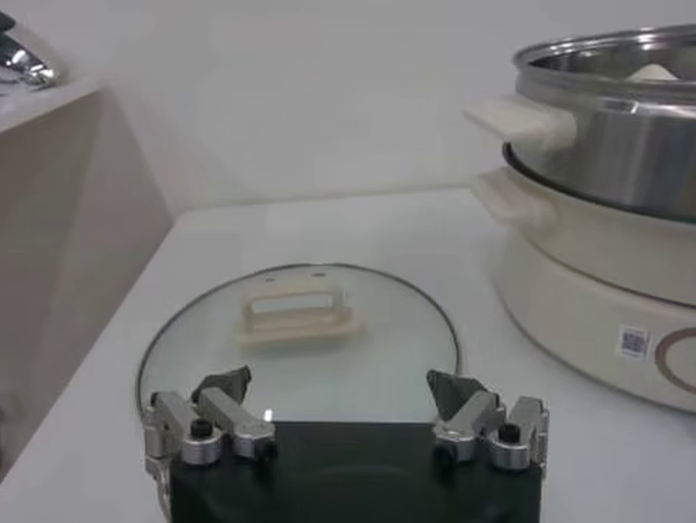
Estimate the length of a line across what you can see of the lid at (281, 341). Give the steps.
Actual size ≈ 28.1 cm
Opposite edges: (153, 339), (456, 344)
Size in the image = √((456 - 153)² + (344 - 339)²) = 303 px
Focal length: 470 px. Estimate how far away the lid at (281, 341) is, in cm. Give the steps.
Depth = focal length · actual size / size in the image = 470 · 28.1 / 303 = 43.6 cm
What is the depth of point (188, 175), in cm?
71.3
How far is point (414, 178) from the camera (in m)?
0.704
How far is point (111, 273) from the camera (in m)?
0.804
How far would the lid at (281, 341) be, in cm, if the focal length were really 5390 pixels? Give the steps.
Depth = focal length · actual size / size in the image = 5390 · 28.1 / 303 = 499.9 cm
